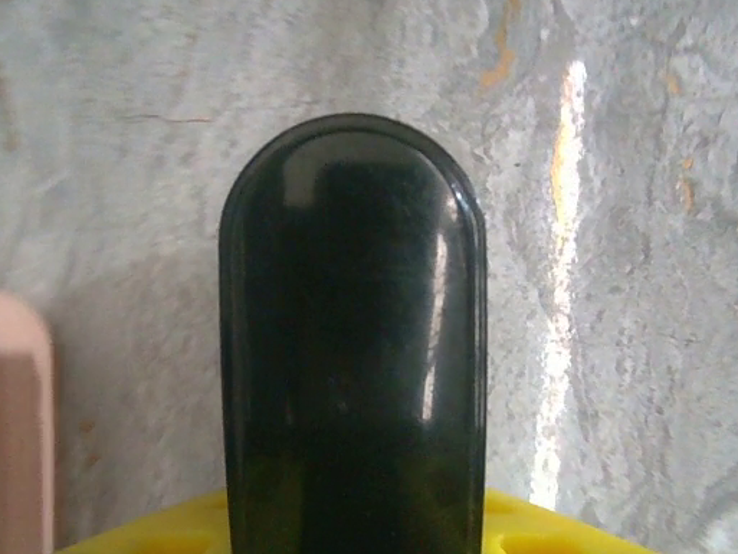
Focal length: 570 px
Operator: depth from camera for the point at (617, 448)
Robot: 5.2 inches
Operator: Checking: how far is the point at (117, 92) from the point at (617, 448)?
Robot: 5.6 inches
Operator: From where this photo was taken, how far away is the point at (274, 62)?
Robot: 5.2 inches
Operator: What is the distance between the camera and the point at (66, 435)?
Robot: 4.9 inches
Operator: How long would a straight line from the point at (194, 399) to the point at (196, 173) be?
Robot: 2.0 inches
